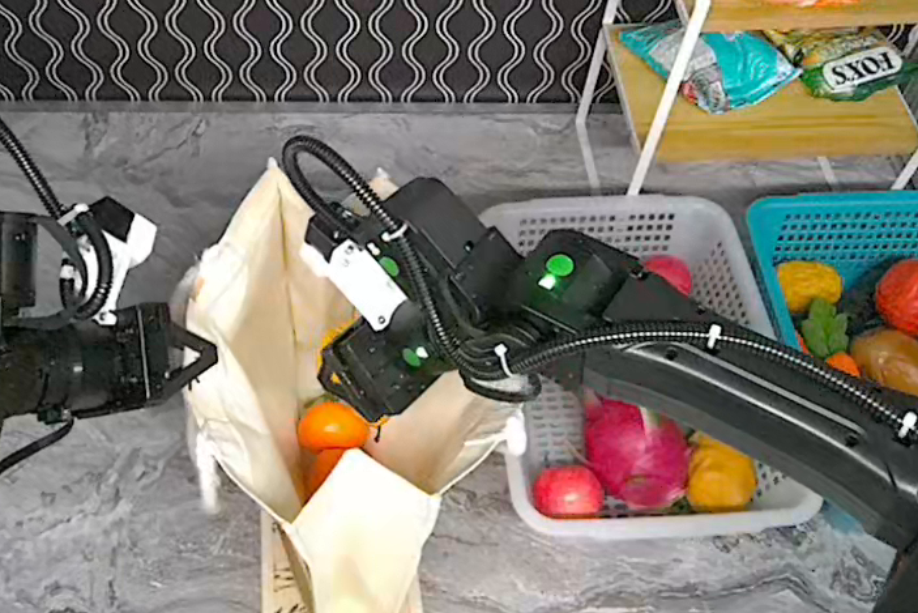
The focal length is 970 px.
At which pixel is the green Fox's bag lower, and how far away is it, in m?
(848, 62), 1.009 m
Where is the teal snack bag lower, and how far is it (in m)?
(729, 69), 1.007 m
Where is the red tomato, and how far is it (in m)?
(917, 296), 0.956 m
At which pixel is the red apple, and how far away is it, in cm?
(562, 490), 85.5 cm
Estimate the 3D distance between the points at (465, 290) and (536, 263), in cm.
4.7
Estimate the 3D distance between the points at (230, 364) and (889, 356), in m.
0.64
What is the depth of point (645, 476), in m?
0.84
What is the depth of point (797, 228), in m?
1.02
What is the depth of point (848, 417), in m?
0.48
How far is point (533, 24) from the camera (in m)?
1.18
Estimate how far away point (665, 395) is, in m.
0.52
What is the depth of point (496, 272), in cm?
60.1
